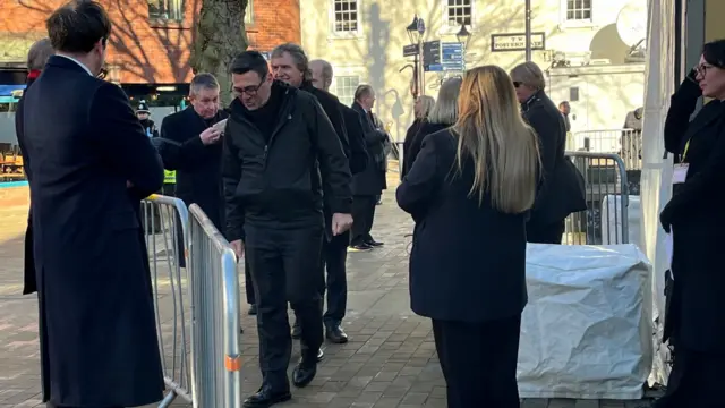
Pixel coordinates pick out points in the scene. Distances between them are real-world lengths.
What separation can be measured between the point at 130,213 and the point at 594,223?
5.98 m

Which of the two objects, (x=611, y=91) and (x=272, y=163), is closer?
(x=272, y=163)

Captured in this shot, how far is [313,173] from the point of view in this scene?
209 inches

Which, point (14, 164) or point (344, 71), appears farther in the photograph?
point (344, 71)

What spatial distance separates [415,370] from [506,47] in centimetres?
2009

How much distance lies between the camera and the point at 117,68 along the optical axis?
20266mm

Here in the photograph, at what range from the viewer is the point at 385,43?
32125mm

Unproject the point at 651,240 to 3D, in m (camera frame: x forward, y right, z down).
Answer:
(5.96, 2.02, 0.26)

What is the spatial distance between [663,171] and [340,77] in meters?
27.5

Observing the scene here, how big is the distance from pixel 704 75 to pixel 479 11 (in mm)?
27976

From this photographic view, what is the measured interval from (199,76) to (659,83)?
11.3 feet

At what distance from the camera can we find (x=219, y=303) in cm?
360

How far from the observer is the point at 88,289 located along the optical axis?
346 cm

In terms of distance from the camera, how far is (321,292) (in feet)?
19.6

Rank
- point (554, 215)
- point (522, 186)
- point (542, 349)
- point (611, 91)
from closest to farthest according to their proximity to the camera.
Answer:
point (522, 186) < point (542, 349) < point (554, 215) < point (611, 91)

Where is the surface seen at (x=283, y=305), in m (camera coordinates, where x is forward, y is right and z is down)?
(5.20, -0.48, 0.62)

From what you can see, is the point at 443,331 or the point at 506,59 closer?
the point at 443,331

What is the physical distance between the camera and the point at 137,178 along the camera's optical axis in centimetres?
349

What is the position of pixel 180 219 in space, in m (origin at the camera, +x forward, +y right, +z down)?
(4.83, -1.03, 0.09)

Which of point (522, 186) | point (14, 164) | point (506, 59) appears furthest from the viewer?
point (506, 59)

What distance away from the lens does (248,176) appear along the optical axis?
5.18 metres

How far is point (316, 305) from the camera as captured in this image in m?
5.43

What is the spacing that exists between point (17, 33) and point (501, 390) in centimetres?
1689
